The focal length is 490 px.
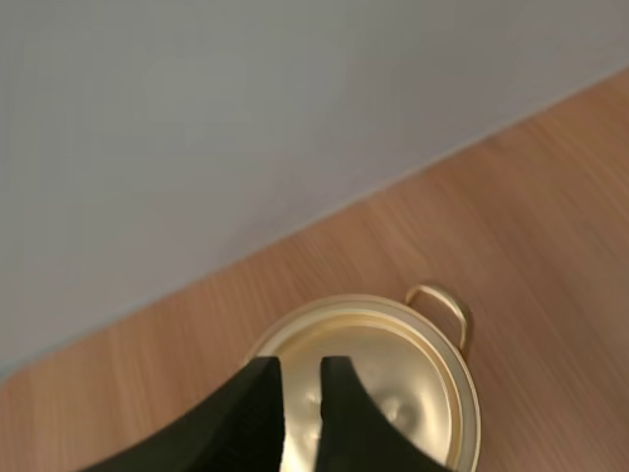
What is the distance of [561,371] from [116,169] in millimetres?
347

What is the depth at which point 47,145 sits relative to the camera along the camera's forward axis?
0.305 m

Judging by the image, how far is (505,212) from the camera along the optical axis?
1.372 feet

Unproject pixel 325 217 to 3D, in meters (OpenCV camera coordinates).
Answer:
(0.011, -0.018, 0.469)

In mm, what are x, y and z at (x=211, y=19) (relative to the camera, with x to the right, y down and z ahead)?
(-56, -119, 277)

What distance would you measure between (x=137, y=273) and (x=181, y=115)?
0.175m

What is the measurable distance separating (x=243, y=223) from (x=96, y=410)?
215mm

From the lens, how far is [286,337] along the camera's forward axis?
0.346 metres

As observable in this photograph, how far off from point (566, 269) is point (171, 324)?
0.352 meters

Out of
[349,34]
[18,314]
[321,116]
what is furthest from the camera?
[18,314]

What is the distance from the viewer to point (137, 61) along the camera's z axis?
282mm

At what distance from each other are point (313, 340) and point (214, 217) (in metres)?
0.139

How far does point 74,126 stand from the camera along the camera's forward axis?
0.301 meters

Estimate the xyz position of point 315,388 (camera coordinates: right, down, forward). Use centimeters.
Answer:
(0.1, 10.5, 33.4)

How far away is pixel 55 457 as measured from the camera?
17.25 inches

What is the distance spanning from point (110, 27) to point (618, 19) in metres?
0.391

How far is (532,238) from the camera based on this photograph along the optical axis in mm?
400

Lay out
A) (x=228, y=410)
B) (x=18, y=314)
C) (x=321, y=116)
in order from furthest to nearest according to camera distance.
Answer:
(x=18, y=314) → (x=321, y=116) → (x=228, y=410)

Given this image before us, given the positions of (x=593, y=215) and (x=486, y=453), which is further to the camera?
(x=593, y=215)

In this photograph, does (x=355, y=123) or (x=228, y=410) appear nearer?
(x=228, y=410)

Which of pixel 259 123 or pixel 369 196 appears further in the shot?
pixel 369 196

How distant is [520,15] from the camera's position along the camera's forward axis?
1.160 ft

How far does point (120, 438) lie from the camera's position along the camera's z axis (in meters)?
0.429
